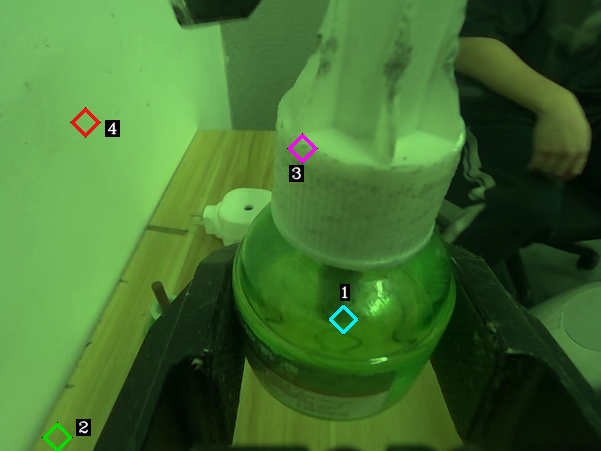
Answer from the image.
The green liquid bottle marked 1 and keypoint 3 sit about three centimetres from each other.
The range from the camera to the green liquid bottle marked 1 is six centimetres.
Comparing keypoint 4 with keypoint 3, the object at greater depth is keypoint 4.
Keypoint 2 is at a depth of twenty-six centimetres.
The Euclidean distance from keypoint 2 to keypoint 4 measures twenty-three centimetres.
